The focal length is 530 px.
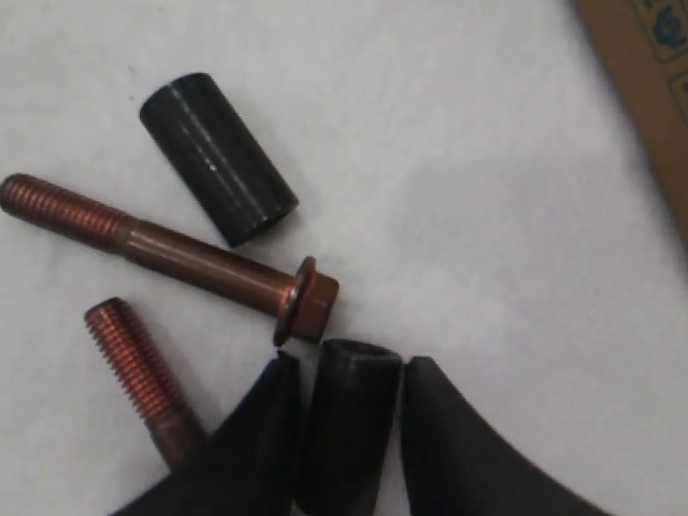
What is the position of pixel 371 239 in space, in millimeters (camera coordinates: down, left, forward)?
(1, -5, 124)

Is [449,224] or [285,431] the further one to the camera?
[449,224]

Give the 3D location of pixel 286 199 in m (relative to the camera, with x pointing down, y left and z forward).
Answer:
(-0.007, 0.013, 0.107)

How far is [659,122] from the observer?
0.118 m

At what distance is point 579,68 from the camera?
12.9 centimetres

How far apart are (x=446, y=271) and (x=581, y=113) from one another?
51 mm

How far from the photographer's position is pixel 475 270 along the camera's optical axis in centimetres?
12.6

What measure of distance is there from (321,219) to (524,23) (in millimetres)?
69

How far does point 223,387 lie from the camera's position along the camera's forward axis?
0.120 meters

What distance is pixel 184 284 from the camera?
12.0cm

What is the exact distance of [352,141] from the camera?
0.406ft

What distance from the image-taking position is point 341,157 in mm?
123

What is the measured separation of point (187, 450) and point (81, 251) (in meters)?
0.050

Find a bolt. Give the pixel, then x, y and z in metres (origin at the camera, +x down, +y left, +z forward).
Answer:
(173, 251), at (0.003, 0.036, 0.109)

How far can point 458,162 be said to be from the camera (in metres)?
0.126

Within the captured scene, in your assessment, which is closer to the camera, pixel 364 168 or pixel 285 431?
pixel 285 431

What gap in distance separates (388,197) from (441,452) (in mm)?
61
